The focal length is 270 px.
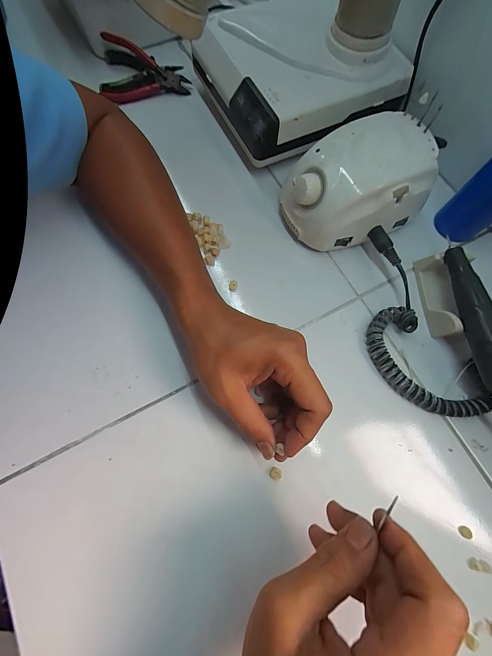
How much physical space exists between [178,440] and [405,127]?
0.375 m

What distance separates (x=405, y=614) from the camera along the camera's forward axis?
125 mm

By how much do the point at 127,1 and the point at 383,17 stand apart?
31.2cm

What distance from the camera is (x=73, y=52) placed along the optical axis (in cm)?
38.9

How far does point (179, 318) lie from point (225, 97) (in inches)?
10.19

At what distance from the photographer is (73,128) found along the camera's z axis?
24.5cm

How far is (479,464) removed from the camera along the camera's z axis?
0.254m

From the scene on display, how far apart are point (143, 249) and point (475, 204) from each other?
1.114 feet

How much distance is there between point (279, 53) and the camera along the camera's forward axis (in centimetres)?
28.7

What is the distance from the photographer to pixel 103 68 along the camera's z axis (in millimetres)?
381

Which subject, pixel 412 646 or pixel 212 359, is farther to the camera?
pixel 212 359

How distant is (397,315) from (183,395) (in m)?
0.234

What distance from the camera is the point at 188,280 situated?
0.239 meters

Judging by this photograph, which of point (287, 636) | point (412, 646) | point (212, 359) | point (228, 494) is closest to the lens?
point (412, 646)

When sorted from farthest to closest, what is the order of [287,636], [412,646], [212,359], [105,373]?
[105,373] → [212,359] → [287,636] → [412,646]

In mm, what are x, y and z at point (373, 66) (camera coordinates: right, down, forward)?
(134, -276, 285)

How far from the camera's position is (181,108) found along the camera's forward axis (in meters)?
0.370

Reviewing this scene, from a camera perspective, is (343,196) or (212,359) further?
(343,196)

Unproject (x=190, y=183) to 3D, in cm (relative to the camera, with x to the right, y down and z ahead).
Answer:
(-8.6, -22.5, 42.0)

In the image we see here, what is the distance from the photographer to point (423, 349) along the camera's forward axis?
0.931ft

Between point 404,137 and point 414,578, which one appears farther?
point 404,137

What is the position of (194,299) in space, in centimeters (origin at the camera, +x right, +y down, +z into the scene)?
(-4.4, -2.5, 23.2)

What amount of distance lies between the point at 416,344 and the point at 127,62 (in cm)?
50.7
